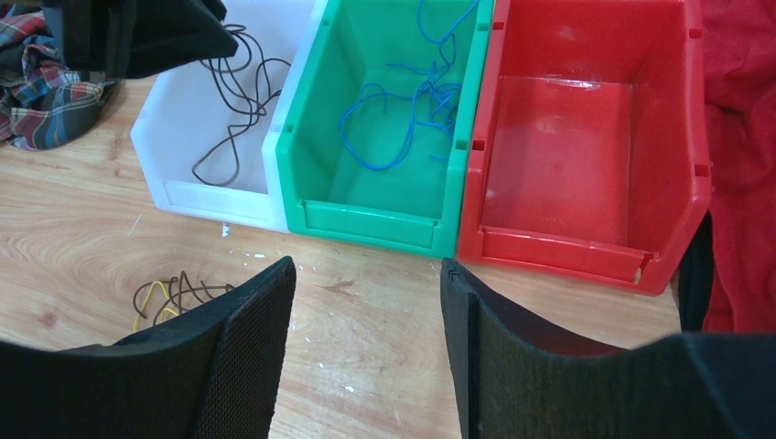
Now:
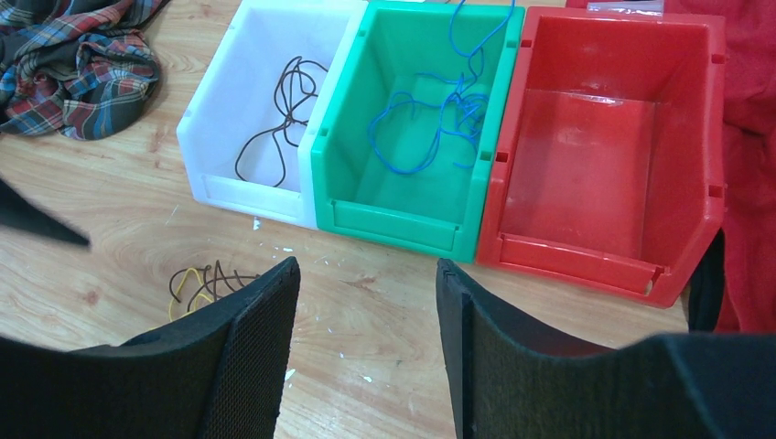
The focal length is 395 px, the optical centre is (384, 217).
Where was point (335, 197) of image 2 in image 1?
[305, 197]
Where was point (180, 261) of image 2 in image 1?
[145, 274]
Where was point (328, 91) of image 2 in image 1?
[292, 85]
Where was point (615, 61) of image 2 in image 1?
[590, 42]
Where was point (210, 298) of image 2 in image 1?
[176, 312]
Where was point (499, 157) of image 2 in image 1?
[475, 146]
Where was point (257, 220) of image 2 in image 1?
[226, 227]
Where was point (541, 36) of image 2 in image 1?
[513, 17]
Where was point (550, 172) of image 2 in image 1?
[530, 160]
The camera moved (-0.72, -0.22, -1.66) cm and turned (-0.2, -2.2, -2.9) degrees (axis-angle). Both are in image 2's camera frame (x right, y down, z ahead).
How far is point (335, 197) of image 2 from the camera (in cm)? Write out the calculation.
Same point in image 1: (305, 197)
Lens distortion: small
Without the rotation = (305, 197) rotated by (0.2, 2.2, 2.9) degrees = (322, 192)
Parallax in x = 322 - 335 = -13 px
Pixels from centre = 322 - 384 = -62 px
Depth = (focal length * move right - pixels from centre * move ahead) / parallax = (395 * (-0.72) - (-62) * (-1.66)) / (-13) = (-284.4 - 102.92) / (-13) = -387.32 / (-13) = 29.8 cm
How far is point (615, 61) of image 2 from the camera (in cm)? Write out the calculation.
Same point in image 1: (590, 42)
Lens distortion: small
Without the rotation = (590, 42) rotated by (0.2, 2.2, 2.9) degrees = (619, 48)
Parallax in y = 48 - 61 = -13 px
Pixels from centre = 48 - 217 = -169 px
Depth = (focal length * move down - pixels from centre * move ahead) / parallax = (395 * (-0.22) - (-169) * (-1.66)) / (-13) = (-86.9 - 280.54) / (-13) = -367.44 / (-13) = 28.3 cm
